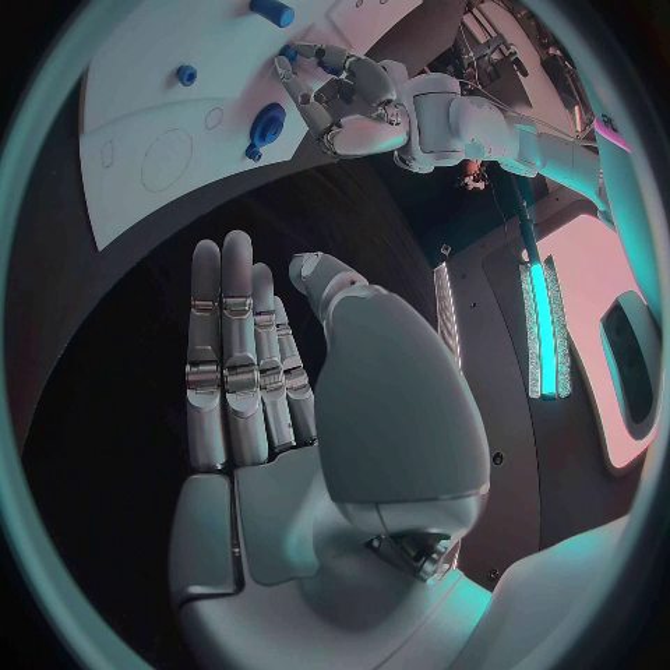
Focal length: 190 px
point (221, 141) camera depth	6 in
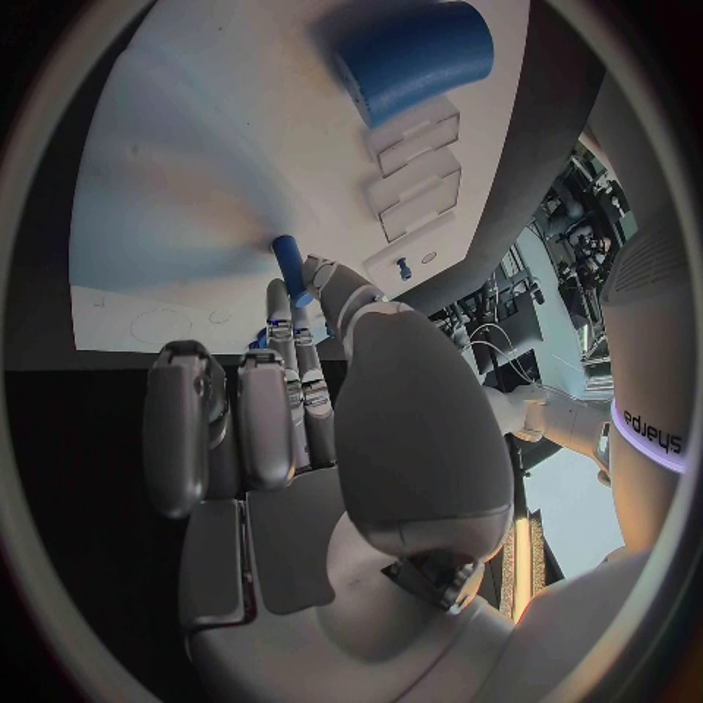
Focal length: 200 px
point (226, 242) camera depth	4 in
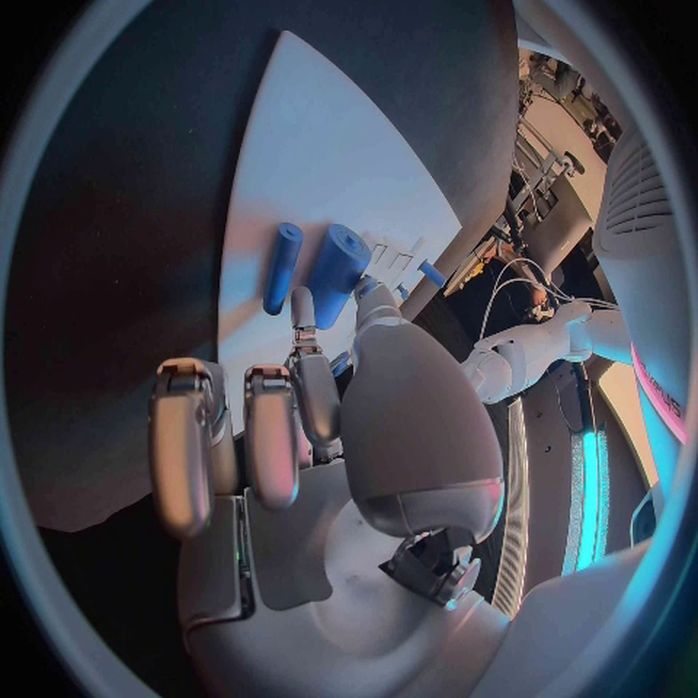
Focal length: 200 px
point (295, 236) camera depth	4 in
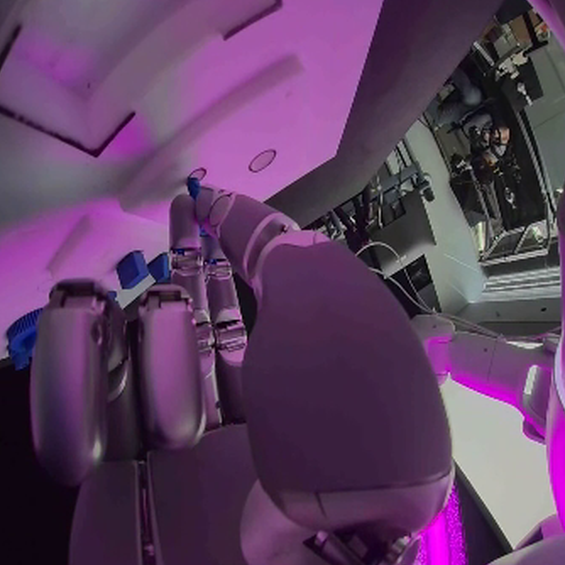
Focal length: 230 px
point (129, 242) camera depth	5 in
